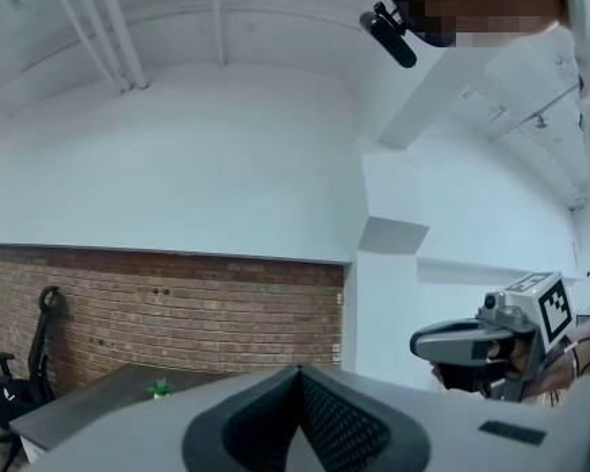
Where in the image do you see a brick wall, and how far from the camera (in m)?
(159,317), 0.996 m

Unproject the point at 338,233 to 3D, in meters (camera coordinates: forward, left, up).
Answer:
(1.182, -0.257, 0.018)

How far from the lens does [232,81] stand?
4.752 ft

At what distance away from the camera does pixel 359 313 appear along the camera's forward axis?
1.00 m

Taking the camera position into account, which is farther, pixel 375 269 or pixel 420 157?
pixel 420 157

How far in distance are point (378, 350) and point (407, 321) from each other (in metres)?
0.26

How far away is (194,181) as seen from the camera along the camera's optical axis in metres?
1.13

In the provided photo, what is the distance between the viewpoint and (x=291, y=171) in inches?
49.38

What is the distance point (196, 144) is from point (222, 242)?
2.304ft

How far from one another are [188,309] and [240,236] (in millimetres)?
521

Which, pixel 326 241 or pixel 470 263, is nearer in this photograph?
pixel 326 241

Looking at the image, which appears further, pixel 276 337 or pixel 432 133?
pixel 432 133

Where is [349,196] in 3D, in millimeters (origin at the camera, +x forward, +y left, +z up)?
(1230, -333, 244)

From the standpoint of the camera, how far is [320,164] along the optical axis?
1.31m

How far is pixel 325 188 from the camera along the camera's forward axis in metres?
1.26

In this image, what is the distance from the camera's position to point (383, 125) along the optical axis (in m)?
1.11

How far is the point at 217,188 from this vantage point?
3.749 feet

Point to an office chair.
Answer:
(18, 383)

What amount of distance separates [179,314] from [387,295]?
1.20 meters
